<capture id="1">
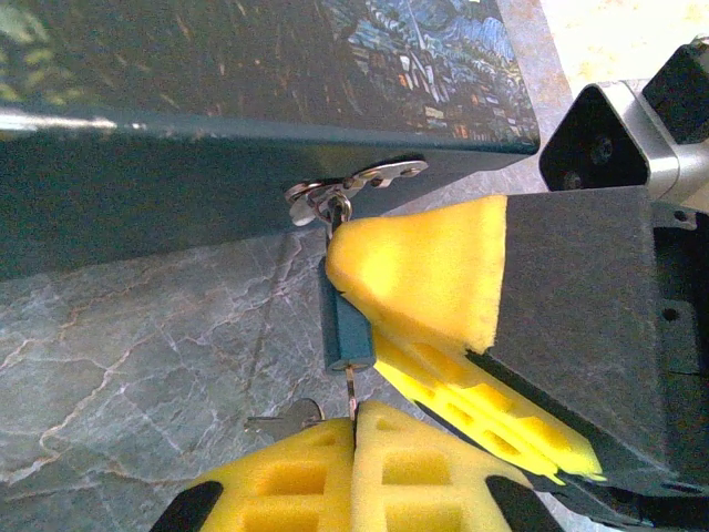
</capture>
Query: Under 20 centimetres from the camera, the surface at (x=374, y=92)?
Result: yes
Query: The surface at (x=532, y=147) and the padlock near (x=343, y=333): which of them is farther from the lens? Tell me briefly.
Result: The surface at (x=532, y=147) is farther.
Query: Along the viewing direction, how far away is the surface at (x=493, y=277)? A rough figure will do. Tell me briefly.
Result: It's 8 centimetres away.
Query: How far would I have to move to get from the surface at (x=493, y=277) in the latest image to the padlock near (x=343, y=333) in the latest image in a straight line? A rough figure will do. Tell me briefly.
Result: Approximately 3 centimetres.
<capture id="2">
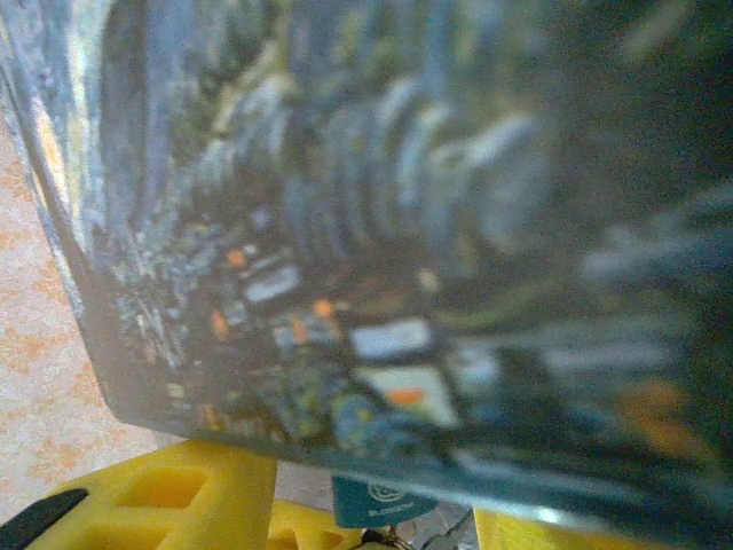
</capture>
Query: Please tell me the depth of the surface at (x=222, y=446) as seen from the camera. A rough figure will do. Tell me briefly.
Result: That's 8 centimetres.
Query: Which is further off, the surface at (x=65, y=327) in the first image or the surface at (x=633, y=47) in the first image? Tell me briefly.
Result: The surface at (x=633, y=47) in the first image is farther.
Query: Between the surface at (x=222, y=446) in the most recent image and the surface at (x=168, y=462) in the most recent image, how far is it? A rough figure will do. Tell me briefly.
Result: roughly 1 centimetre
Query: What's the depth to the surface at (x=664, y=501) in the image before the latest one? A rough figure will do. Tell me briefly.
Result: I'd say 9 centimetres.
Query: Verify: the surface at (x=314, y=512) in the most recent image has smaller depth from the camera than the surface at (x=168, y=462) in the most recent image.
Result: no
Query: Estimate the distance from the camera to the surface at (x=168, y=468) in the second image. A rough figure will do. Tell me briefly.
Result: Estimated at 7 centimetres.
